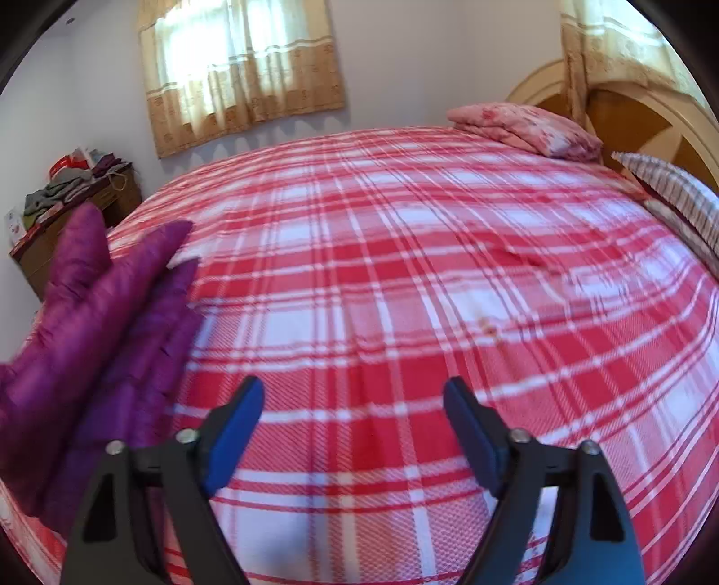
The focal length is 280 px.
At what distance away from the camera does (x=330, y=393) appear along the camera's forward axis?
0.168 meters

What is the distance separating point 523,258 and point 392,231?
0.153 metres

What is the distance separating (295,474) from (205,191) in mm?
727

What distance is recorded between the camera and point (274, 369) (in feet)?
0.608

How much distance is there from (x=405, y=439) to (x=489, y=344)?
0.092 meters

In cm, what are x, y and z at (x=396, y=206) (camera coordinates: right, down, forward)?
(6.4, -13.9, 35.6)

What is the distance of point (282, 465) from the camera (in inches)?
5.24

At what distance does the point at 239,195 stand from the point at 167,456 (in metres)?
0.558

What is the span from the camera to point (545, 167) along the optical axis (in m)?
0.500

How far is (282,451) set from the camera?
5.52 inches

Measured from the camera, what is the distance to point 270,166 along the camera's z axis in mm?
667

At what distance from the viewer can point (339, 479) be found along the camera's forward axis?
0.412 feet

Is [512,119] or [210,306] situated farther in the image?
[512,119]

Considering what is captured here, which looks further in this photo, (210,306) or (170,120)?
(170,120)

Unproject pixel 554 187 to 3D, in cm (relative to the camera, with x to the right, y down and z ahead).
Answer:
(41.0, -24.0, 39.7)

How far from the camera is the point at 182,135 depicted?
1453 mm

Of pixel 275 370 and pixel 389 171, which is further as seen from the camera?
pixel 389 171

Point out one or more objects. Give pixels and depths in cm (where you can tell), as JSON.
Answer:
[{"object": "wooden side cabinet", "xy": [58, 226]}, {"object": "pink folded pillow", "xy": [525, 126], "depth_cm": 60.0}, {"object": "wooden headboard", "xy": [652, 118]}, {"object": "striped pillow", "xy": [673, 198]}, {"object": "jacket", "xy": [94, 342]}, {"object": "curtained window", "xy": [241, 67]}]
